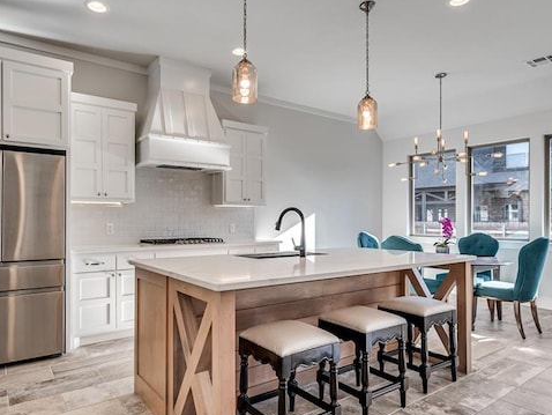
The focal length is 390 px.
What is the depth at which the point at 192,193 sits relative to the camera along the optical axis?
4.94 m

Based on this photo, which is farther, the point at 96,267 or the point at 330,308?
the point at 96,267

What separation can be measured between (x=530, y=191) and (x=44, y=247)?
5.99m

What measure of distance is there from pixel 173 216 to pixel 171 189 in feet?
1.13

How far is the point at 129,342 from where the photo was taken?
12.5 feet

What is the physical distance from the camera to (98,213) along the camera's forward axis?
425cm

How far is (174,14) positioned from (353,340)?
2989 millimetres

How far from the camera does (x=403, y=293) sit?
3.33m

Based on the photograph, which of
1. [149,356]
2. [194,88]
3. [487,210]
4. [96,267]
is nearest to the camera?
[149,356]

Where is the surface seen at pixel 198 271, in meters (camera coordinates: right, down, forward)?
(-0.42, 0.34, 2.04)

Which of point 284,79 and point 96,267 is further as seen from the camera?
point 284,79

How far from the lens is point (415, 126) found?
6.84 metres

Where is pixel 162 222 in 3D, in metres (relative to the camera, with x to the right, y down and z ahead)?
(-1.39, 0.19, 4.68)

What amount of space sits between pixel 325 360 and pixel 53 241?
264 cm

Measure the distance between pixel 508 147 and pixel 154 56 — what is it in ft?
16.7

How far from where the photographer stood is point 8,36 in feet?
12.1

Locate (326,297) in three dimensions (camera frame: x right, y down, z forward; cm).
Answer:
(36, 65, 280)

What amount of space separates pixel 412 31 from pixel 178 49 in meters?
2.34

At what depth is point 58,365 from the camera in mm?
3163

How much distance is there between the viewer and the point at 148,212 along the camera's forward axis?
4.59 metres

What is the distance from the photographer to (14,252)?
315 cm

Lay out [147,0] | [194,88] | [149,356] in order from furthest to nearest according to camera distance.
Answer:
[194,88]
[147,0]
[149,356]

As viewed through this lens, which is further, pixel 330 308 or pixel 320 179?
pixel 320 179
